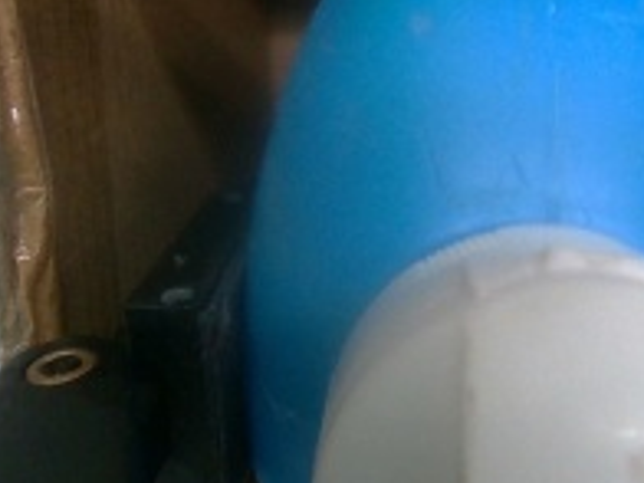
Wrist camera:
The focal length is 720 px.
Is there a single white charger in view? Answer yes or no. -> No.
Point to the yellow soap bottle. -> There isn't a yellow soap bottle in this view.
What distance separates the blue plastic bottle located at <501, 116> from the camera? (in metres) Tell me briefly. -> About 0.069 m from the camera.
